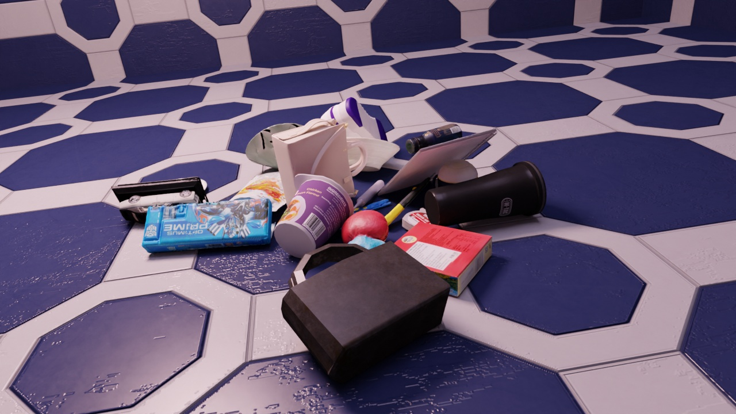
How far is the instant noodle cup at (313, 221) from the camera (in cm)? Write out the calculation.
Opposite edges: (330, 178), (298, 258)
Physical span across the view ~ 15.9 cm
Span in the image = sqrt((330 - 298)**2 + (258 - 178)**2) = 86 px
Focal length ~ 530 px
Depth = focal length * physical span / span in the image = 530 * 15.9 / 86 = 98.0 cm
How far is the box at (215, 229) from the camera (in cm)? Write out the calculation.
Opposite edges: (143, 229), (271, 219)
Physical span across the view ~ 25.4 cm
Span in the image = sqrt((271 - 143)**2 + (229 - 219)**2) = 128 px
Depth = focal length * physical span / span in the image = 530 * 25.4 / 128 = 105.2 cm
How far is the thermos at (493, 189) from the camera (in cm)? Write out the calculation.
Opposite edges: (428, 219), (545, 183)
Physical span across the view ~ 23.0 cm
Span in the image = sqrt((545 - 428)**2 + (219 - 183)**2) = 122 px
Depth = focal length * physical span / span in the image = 530 * 23.0 / 122 = 99.9 cm
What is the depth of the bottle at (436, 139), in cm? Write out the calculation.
Opposite edges: (406, 147), (460, 128)
Physical span across the view ~ 15.3 cm
Span in the image = sqrt((460 - 406)**2 + (147 - 128)**2) = 57 px
Depth = focal length * physical span / span in the image = 530 * 15.3 / 57 = 142.3 cm
